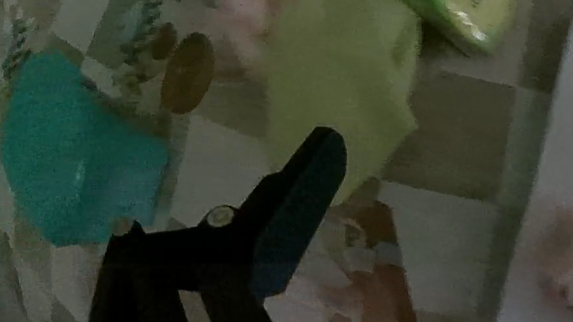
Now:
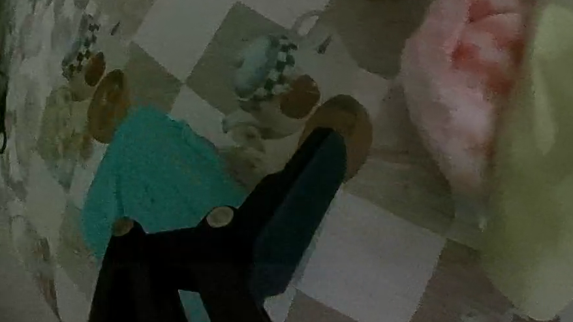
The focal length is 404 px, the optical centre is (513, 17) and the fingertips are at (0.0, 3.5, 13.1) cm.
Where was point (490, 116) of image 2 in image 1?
[269, 10]
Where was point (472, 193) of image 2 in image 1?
[259, 78]
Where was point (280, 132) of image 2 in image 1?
[151, 75]
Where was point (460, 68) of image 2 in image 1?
out of view
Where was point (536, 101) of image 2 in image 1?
out of view
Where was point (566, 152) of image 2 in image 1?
[334, 32]
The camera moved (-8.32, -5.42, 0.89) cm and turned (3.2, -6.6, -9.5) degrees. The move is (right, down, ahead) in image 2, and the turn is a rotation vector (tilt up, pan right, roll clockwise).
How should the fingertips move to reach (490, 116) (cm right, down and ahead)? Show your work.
In image 1: (269, 10)
Lens distortion: too large to triangulate
Depth by eye: about 16.4 cm
Right of the camera = (x - centre x) * depth / focal length = (490 - 513) * 16.4 / 404 = -0.9 cm
Down from the camera = (y - centre y) * depth / focal length = (116 - 17) * 16.4 / 404 = 4.0 cm
From the fingertips = (right, down, depth) - fingertips = (-0.9, 4.0, 16.4) - (0.0, 3.5, 13.1) = (-0.9, 0.5, 3.3) cm
Would the fingertips close on that exact spot? no
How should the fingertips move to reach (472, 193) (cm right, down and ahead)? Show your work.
In image 1: (259, 78)
Lens distortion: too large to triangulate
Depth by eye: about 16.0 cm
Right of the camera: about -1.7 cm
Down from the camera: about 7.5 cm
From the fingertips = (right, down, depth) - fingertips = (-1.7, 7.5, 16.0) - (0.0, 3.5, 13.1) = (-1.7, 4.0, 2.9) cm
Would the fingertips close on that exact spot? no
